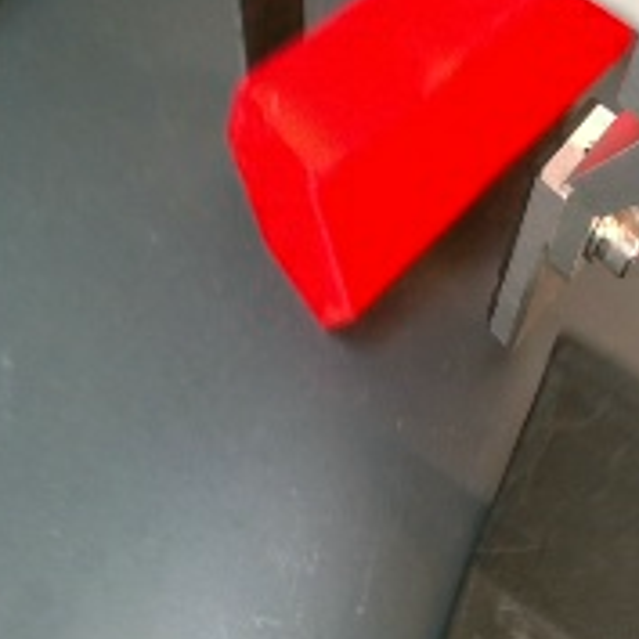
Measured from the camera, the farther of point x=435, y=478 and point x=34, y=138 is point x=34, y=138.
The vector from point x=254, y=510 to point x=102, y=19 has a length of 14cm.
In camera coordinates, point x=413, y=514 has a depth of 13cm.
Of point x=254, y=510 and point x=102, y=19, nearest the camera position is point x=254, y=510.
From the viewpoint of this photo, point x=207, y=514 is 13cm away.
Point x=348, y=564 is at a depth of 12cm.
